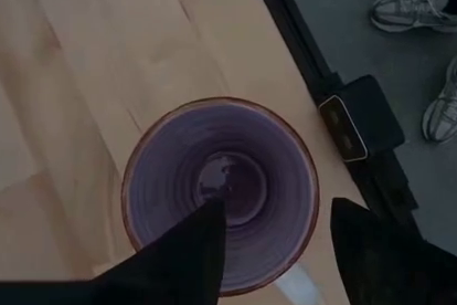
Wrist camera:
If I'm looking through this camera, how far away is the pale handle in centimeters? No need to be exact. Number only.
Answer: 17
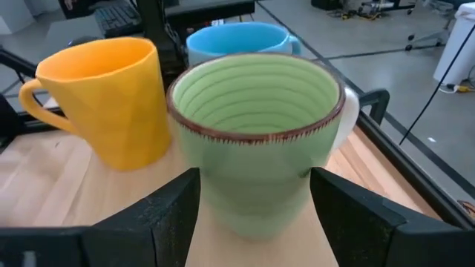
If I'm looking through this camera, how far away is the handle at (32, 107) in centimeters? No need to be exact. Number only.
Answer: 20
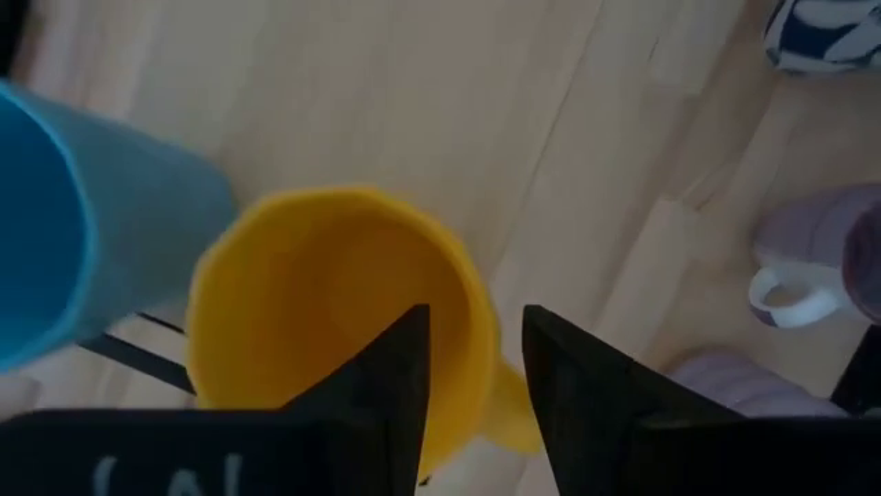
If I'm looking through this camera, how far away is the handle at (803, 312) in centimeters? No need to be exact. Number only.
Answer: 27
